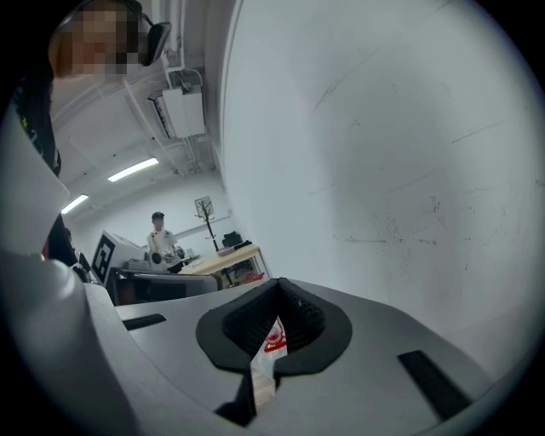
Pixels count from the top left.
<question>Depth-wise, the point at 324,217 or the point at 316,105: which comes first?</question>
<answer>The point at 316,105 sits closer.</answer>
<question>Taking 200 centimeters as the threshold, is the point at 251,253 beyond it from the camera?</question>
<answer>no</answer>
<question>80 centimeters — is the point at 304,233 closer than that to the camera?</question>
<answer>yes</answer>
